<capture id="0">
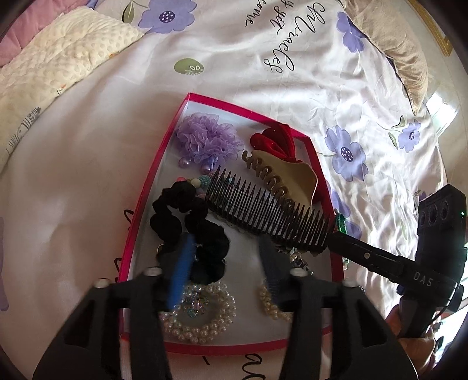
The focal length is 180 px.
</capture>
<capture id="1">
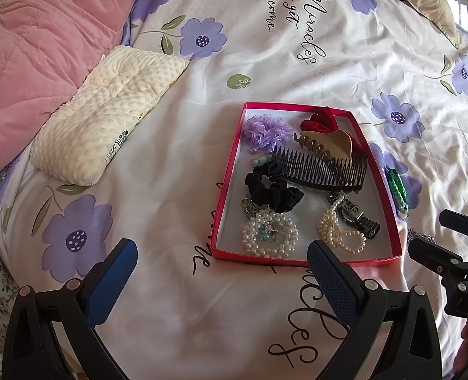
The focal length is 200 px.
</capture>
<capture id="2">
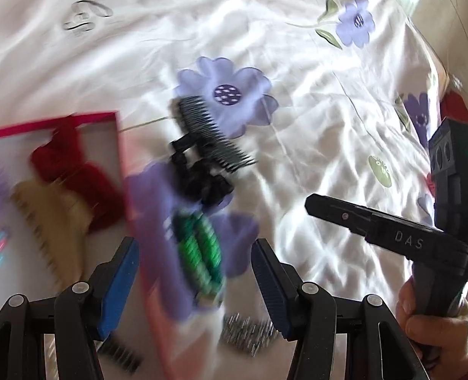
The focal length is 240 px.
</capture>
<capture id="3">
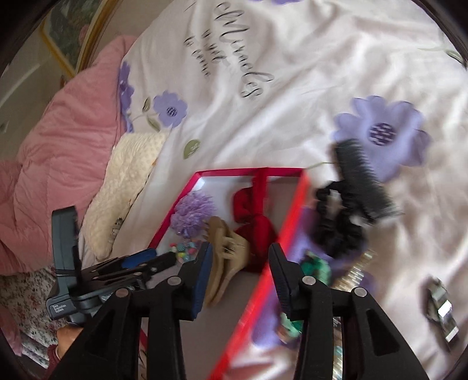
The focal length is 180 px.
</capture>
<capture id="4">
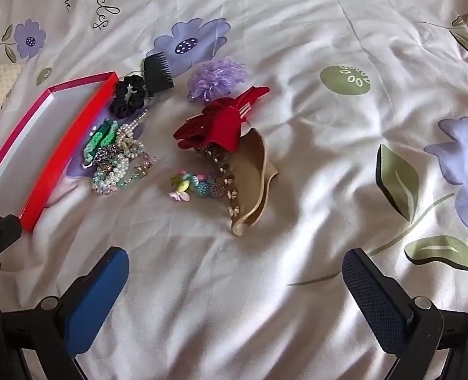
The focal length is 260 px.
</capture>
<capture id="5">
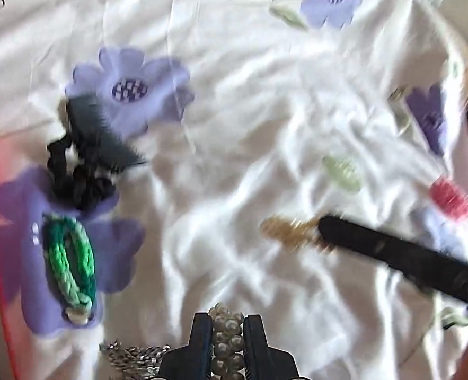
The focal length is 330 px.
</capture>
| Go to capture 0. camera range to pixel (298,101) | 0.336 meters |
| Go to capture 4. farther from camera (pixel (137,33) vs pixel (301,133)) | pixel (137,33) |
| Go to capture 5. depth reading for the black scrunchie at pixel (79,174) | 0.278 meters |
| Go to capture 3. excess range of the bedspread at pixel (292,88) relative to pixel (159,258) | 0.100 meters |
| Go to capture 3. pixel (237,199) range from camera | 0.242 meters |
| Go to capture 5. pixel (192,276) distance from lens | 0.254 meters |
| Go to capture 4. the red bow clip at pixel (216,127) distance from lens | 0.211 meters |
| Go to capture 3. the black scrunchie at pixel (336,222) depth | 0.162 meters |
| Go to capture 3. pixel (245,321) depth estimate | 0.124 meters |
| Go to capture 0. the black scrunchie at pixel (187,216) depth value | 0.145 meters |
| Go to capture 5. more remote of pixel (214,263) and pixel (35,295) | pixel (214,263) |
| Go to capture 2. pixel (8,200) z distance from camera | 0.142 meters |
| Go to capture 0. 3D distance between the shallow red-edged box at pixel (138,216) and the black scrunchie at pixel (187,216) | 0.041 meters |
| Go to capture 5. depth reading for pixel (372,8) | 0.640 meters |
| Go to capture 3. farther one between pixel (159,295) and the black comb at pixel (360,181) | the black comb at pixel (360,181) |
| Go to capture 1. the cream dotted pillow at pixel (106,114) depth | 0.308 meters |
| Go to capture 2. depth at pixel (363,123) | 0.436 meters |
